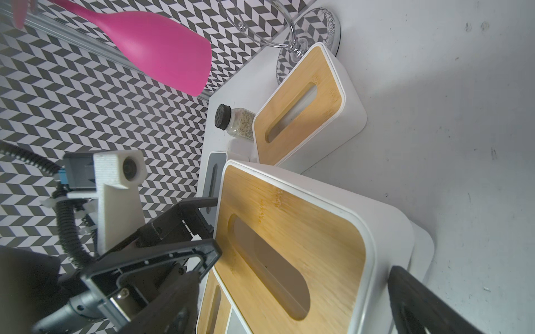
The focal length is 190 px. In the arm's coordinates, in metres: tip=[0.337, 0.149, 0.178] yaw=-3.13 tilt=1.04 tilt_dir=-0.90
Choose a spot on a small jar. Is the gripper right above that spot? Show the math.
Small jar: at (233, 120)
Going straight down, the gripper lands at: (308, 275)
Offset right in the image ≈ -0.202 m
Offset up in the image ≈ 0.203 m
Image right, in the arm's axes = (cos(yaw), sin(yaw)) = (cos(-3.13), sin(-3.13)) = (-1.000, -0.012)
Image up, in the arm's axes = (-sin(yaw), cos(yaw)) = (0.012, -1.000)
Move = offset right × image right + offset up × image up = -0.202 × (-1.000, -0.012) + 0.203 × (0.012, -1.000) = (0.204, -0.201) m
Target = tip + move = (0.337, 0.149) + (0.204, -0.201) = (0.541, -0.052) m
Distance to move = √(0.204² + (-0.201)²) = 0.286 m
Lined up (within 0.02 m)? 0.286 ≥ 0.02, so no
